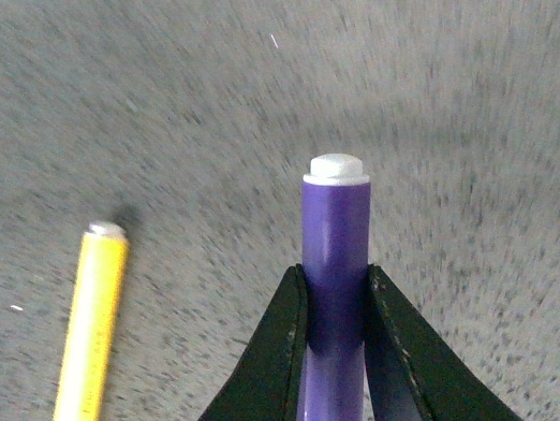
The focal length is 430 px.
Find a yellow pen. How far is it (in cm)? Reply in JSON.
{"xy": [104, 243], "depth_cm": 17.3}
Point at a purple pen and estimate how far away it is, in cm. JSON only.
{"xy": [336, 191], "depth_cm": 8.9}
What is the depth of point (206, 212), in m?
0.18
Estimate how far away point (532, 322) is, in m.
0.16
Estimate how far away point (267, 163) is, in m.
0.18
